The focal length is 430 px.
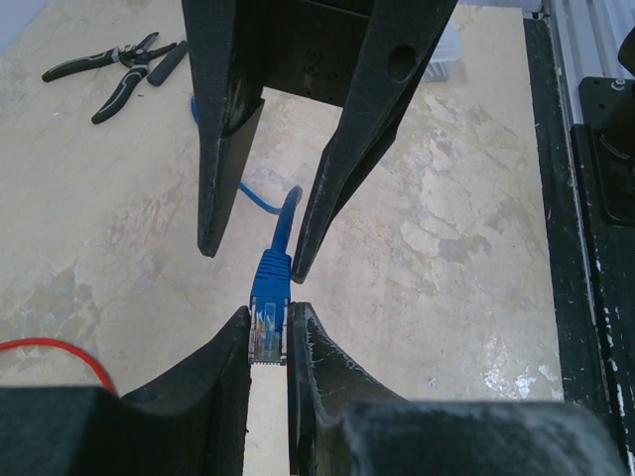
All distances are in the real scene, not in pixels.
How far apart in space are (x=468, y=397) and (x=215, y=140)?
28.6 cm

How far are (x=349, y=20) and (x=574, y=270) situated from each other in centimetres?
33.9

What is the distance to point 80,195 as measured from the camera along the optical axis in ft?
1.434

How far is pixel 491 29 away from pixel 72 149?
54.7 centimetres

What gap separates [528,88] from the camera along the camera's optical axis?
50.8 centimetres

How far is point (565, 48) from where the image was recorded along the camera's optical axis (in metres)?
0.540

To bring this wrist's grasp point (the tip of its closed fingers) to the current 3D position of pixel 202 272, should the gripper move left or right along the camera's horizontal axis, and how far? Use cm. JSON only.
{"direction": "left", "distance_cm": 9.1}

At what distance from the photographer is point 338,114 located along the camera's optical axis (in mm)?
492

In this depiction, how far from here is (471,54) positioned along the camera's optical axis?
1.783 feet

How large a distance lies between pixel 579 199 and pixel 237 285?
0.340 meters

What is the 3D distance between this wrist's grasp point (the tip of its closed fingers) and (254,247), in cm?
25.7

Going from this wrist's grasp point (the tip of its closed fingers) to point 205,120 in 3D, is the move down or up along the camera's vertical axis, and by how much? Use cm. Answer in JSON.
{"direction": "up", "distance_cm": 6.2}

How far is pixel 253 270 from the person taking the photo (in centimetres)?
38.8

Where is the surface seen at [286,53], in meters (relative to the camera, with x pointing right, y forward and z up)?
(-0.012, 0.161, 0.070)

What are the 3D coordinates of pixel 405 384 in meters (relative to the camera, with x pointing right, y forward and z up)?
(0.068, 0.333, -0.114)

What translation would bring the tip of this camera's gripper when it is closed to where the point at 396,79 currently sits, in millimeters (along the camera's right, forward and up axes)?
(37, -26, 70)

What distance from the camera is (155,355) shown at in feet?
1.136

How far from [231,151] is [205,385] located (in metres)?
0.089

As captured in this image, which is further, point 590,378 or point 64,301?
point 64,301

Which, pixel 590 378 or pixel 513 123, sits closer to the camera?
pixel 590 378

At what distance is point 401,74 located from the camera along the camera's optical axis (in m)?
0.121

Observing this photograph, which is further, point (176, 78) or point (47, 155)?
point (176, 78)

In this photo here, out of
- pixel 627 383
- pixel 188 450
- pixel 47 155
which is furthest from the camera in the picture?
pixel 47 155

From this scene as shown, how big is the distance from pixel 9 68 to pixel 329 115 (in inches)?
17.57

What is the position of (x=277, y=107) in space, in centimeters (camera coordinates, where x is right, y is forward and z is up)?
(-4.8, 50.1, 15.3)

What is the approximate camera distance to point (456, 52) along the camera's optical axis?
48.5 cm

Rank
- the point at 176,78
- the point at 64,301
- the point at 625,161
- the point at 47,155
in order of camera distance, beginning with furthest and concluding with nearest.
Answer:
the point at 176,78
the point at 47,155
the point at 625,161
the point at 64,301
